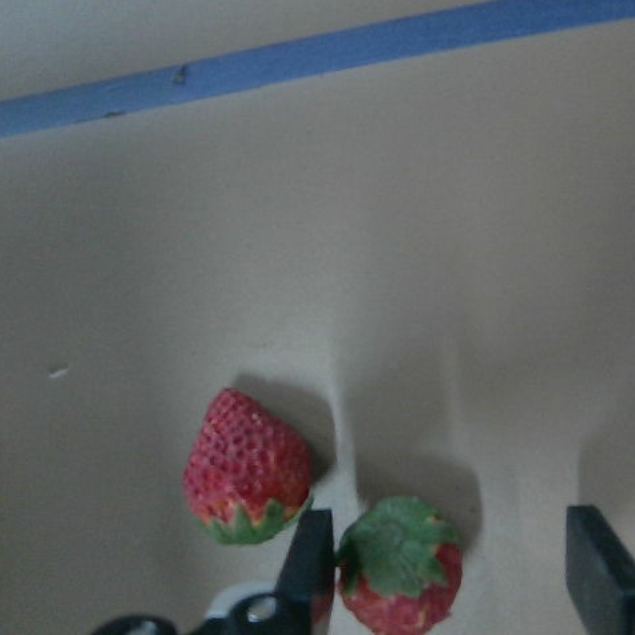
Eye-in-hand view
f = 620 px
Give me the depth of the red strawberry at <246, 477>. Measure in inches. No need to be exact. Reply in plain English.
Around 6 inches.

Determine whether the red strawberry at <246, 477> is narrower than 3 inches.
yes

